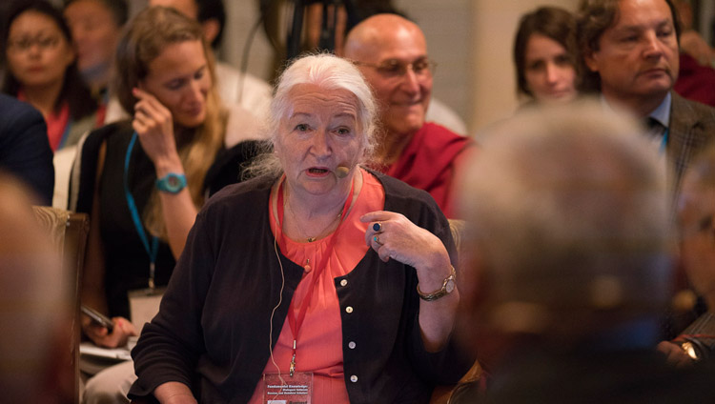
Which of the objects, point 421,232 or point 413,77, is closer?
point 421,232

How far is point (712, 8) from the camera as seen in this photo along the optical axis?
30.9 feet

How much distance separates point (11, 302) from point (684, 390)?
2.51 ft

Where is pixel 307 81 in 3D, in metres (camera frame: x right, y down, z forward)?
(-0.13, -0.32, 4.36)

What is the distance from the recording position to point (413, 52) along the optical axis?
20.8ft

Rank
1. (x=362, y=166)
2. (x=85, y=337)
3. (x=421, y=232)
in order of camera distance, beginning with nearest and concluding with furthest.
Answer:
(x=421, y=232)
(x=362, y=166)
(x=85, y=337)

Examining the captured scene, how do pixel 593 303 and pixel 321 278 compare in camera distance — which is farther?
pixel 321 278

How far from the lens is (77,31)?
356 inches

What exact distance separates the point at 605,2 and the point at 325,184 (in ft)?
6.89

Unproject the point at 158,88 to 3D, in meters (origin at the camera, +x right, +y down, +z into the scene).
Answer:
(-0.75, -0.43, 6.22)

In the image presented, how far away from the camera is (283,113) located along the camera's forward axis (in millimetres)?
4410

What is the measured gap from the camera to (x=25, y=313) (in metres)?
1.66

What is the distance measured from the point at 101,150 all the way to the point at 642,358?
4.58 m

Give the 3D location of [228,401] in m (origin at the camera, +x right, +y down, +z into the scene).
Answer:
(-0.33, 0.51, 4.19)

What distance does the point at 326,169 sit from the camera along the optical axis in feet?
14.2

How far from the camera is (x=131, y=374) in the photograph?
525 cm

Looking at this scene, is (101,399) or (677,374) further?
(101,399)

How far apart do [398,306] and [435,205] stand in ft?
1.18

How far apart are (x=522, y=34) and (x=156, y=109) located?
2.19 meters

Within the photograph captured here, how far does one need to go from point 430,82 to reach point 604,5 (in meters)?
0.77

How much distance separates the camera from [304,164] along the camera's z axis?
4.32 meters

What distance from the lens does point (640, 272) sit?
5.32ft

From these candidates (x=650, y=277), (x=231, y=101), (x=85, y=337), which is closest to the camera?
(x=650, y=277)
